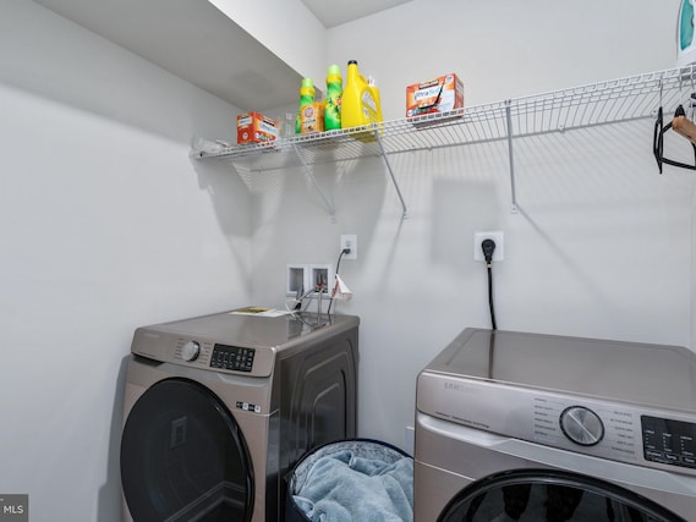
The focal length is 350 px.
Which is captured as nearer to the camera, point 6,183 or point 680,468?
point 680,468

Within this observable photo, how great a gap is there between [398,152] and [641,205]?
96 cm

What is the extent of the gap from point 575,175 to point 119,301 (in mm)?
1898

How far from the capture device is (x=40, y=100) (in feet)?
3.87

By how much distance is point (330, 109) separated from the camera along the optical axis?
4.78ft

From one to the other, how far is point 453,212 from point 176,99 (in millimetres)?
1448

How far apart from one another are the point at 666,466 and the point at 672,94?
1.21m

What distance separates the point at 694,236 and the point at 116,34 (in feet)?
7.36

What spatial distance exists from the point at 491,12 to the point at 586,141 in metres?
0.70

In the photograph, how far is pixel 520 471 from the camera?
0.75 metres

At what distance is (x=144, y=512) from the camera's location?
125cm

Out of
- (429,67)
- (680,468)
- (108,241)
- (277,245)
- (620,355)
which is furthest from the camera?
(277,245)

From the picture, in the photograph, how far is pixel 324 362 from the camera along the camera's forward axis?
1416 millimetres

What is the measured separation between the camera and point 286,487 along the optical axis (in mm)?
1141

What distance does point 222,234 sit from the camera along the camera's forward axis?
193 cm

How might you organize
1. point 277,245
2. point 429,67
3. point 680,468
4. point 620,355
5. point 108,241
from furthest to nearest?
point 277,245 > point 429,67 > point 108,241 > point 620,355 > point 680,468

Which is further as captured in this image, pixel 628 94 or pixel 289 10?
pixel 289 10

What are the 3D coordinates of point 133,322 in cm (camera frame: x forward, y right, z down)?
(148, -94, 27)

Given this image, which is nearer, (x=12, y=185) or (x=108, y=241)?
(x=12, y=185)

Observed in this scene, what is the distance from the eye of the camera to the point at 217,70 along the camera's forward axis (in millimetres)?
1627

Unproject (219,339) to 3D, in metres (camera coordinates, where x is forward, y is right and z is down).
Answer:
(1.21, -0.46, 0.28)

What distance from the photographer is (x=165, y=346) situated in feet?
4.20

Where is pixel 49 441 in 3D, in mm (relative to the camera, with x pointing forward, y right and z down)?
(1197, -1068, 647)
